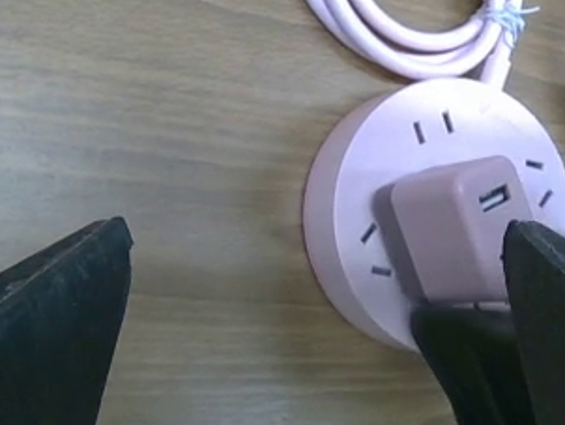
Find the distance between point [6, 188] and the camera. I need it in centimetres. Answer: 23.6 centimeters.
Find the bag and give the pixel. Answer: Bag not visible.
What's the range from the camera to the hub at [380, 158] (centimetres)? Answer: 24.8 centimeters.
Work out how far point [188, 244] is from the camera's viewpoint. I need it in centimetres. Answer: 25.4 centimeters.
